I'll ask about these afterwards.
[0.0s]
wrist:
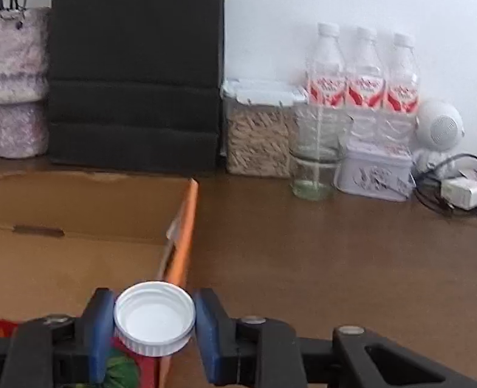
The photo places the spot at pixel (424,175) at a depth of 0.672 m.
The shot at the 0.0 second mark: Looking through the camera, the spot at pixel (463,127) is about 0.709 m away.
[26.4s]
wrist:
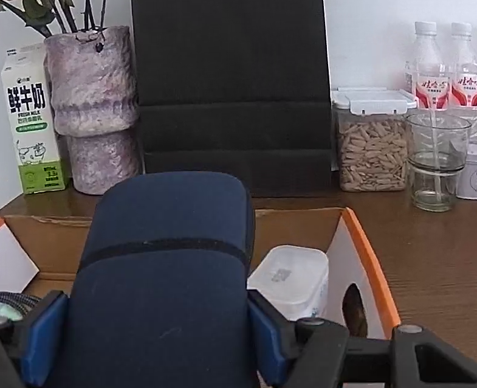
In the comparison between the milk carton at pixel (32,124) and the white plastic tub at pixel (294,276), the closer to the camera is the white plastic tub.
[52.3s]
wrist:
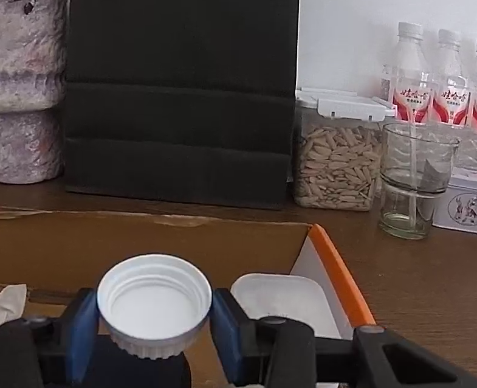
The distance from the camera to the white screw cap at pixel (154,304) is 0.129 m.
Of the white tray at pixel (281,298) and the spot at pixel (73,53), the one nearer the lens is the white tray at pixel (281,298).
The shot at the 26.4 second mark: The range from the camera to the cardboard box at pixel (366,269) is 0.297 m.
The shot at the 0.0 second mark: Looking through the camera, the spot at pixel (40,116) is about 0.660 m away.
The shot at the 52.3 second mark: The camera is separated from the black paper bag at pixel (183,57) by 0.457 m.
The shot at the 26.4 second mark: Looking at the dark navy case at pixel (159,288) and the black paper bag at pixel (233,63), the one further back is the black paper bag.
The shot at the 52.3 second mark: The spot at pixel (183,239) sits 0.282 m from the camera.
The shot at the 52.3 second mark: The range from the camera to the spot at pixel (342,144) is 0.485 m.
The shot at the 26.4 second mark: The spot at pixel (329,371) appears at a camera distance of 0.076 m.
